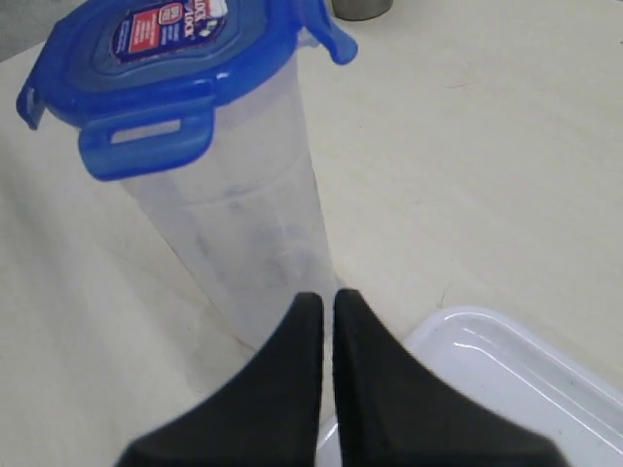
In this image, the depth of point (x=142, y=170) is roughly 11.4 centimetres.
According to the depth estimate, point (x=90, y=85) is 12.8 centimetres from the camera.
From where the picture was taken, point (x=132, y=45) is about 13.8 centimetres away.
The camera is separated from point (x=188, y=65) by 12.6 centimetres.
